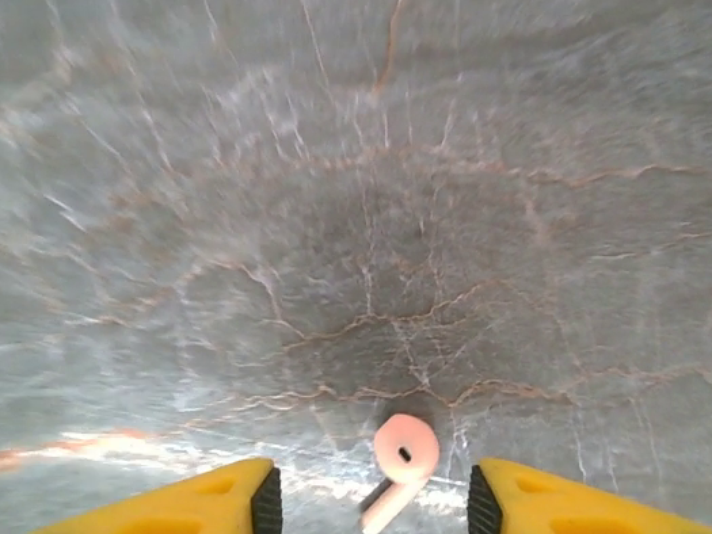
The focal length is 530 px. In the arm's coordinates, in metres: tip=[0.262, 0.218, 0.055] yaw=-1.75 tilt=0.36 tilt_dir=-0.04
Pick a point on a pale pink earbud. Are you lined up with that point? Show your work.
Pale pink earbud: pixel (400, 461)
Spot straight below the gripper: (384, 404)
Offset right in the image ~ 0.004 m
Offset up in the image ~ -0.010 m
Image right, in the arm's axes = (cos(yaw), sin(yaw)) = (cos(-1.75), sin(-1.75)) = (-0.178, -0.984)
Image up, in the arm's axes = (-sin(yaw), cos(yaw)) = (0.984, -0.178)
Move = offset right * image right + offset up * image up = 0.004 * (-0.178, -0.984) + (-0.010) * (0.984, -0.178) = (-0.011, -0.002) m
New position = tip + move = (0.262, 0.218) + (-0.011, -0.002) = (0.251, 0.216) m
Length of the move = sqrt((-0.011)**2 + (-0.002)**2) = 0.011 m
Lined up (within 0.02 m)? 0.011 < 0.02, so yes
